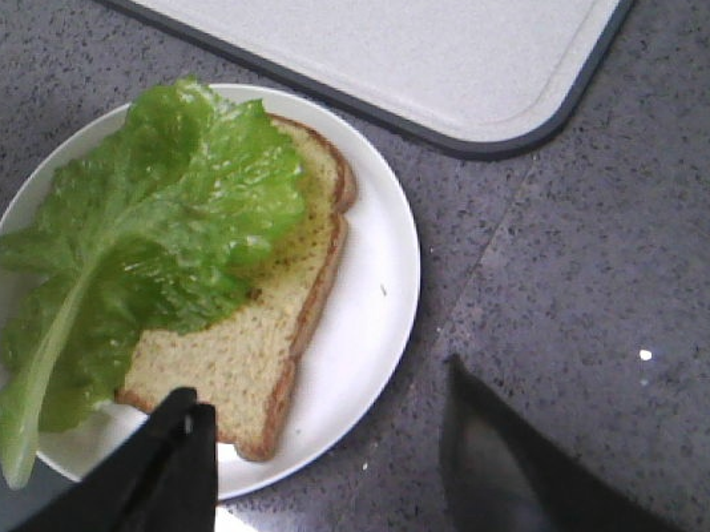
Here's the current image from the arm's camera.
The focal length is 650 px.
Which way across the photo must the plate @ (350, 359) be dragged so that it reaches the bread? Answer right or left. left
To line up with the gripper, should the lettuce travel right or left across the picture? right
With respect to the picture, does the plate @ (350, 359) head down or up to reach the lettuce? up
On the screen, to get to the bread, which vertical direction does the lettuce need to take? down
